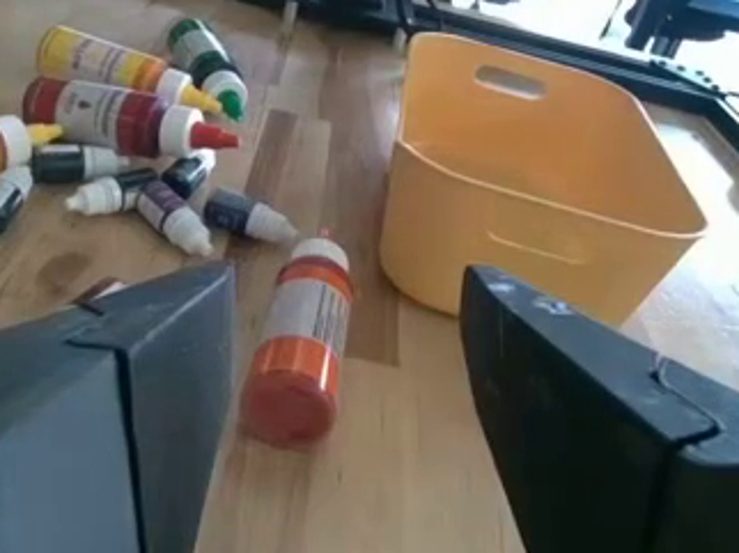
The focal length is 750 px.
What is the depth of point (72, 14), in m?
0.59
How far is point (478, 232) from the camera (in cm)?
31.7
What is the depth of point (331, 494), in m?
0.26
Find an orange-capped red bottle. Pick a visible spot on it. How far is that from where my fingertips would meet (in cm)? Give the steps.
Where the fingertips would meet: at (357, 295), depth: about 10.9 cm
Orange-capped red bottle: at (290, 386), depth: about 25.7 cm
Forward = object depth - fingertip depth = 25.7 - 10.9 = 14.8 cm
Right of the fingertips: about -0.9 cm
Down from the fingertips: about 5.7 cm
Distance = sqrt(forward^2 + right^2 + down^2) = sqrt(14.8^2 + (-0.9)^2 + 5.7^2) = 15.9 cm
